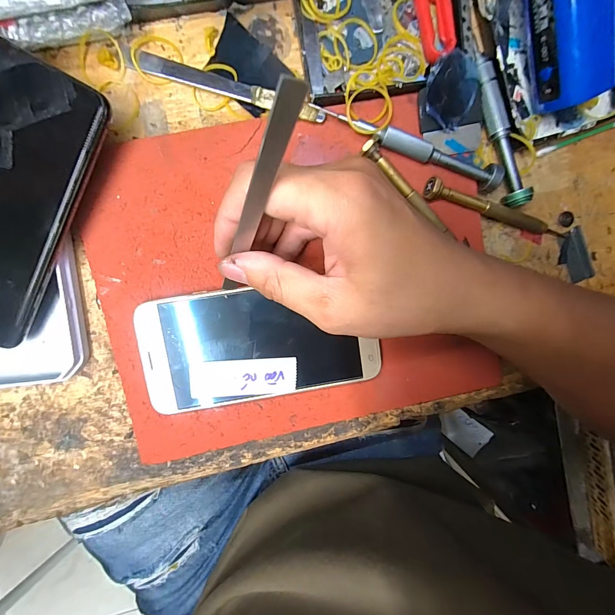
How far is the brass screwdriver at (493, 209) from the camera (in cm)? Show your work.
Opposite edges: (424, 187), (563, 234)
Physical span parallel to the image plane ≈ 9.7 cm
Span in the image = √((563 − 424)² + (234 − 187)²) = 147 px
Focal length ≈ 330 px
Depth = focal length × physical span ÷ span in the image = 330 × 9.7 ÷ 147 = 21.8 cm
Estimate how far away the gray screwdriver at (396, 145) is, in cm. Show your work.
Opposite edges: (309, 106), (503, 177)
Physical span parallel to the image plane ≈ 12.8 cm
Span in the image = √((503 − 309)² + (177 − 106)²) = 207 px
Depth = focal length × physical span ÷ span in the image = 330 × 12.8 ÷ 207 = 20.4 cm
